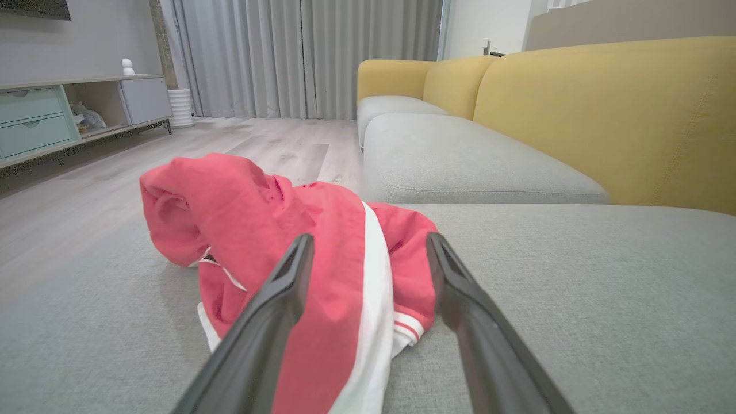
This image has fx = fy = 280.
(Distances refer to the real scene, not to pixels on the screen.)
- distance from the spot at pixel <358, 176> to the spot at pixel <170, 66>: 2.37 m
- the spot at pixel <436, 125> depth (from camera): 1.13 m
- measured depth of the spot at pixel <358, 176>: 1.61 m
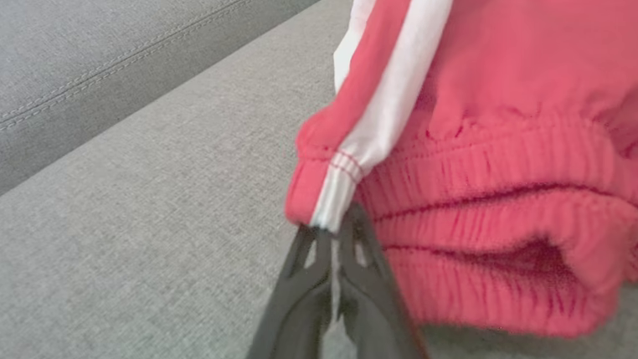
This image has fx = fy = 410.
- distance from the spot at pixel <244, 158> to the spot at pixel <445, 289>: 0.10 m
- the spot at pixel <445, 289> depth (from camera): 0.10 m
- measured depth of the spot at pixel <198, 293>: 0.13 m
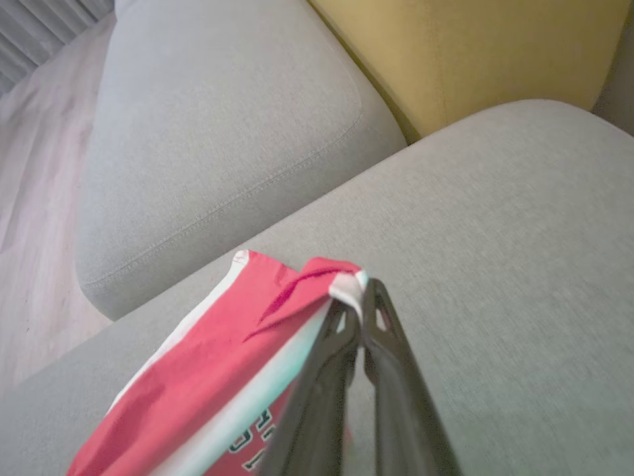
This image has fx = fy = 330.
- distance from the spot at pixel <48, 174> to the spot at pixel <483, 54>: 1.95 m
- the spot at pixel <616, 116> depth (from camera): 0.47 m
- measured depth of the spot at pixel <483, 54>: 0.36 m
